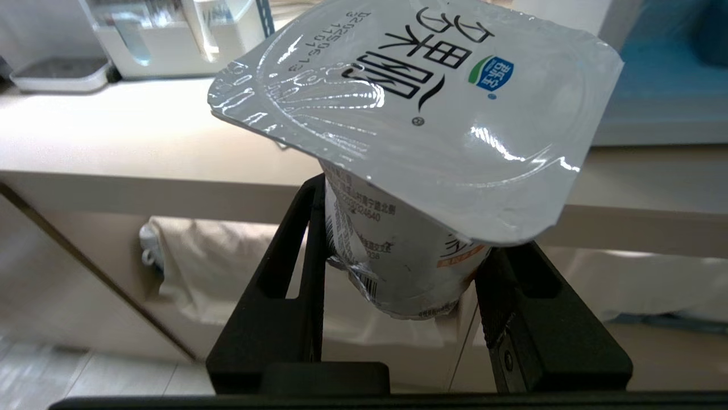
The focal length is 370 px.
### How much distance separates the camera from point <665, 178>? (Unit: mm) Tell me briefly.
The range from the camera to point <665, 178> is 472 millimeters.

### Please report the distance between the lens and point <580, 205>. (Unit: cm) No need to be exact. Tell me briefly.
Relative to the camera, point <580, 205> sits at a depth of 45 centimeters.

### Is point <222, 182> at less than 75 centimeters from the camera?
Yes.

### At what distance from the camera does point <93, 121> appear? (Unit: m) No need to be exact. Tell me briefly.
Point <93, 121> is at a depth of 0.66 meters.

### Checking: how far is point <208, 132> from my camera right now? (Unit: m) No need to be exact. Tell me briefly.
The estimated depth of point <208, 132> from the camera is 0.61 meters.

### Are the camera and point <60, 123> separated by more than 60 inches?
No.

